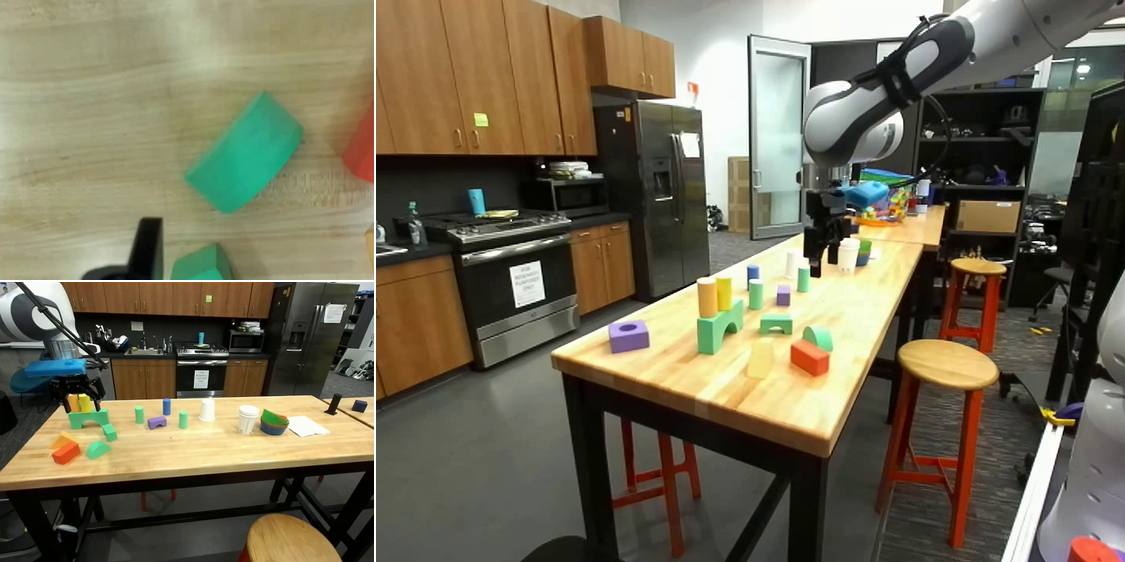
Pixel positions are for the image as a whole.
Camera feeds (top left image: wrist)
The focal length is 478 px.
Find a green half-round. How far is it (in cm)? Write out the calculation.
Position in the image: (246, 155)
Edge pixels: (207, 200), (287, 111)
Size in the image = √((287 − 207)² + (200 − 111)²) = 120 px
Actual size ≈ 7.6 cm
Depth = focal length × actual size ÷ size in the image = 478 × 7.6 ÷ 120 = 30.3 cm
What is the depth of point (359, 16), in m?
0.293
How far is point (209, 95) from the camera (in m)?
0.314
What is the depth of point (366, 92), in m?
0.308
